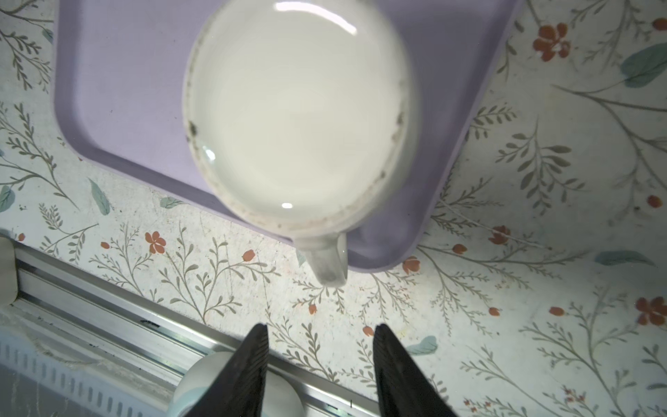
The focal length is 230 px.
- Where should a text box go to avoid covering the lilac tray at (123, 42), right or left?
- right
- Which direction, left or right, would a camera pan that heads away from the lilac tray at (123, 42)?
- right
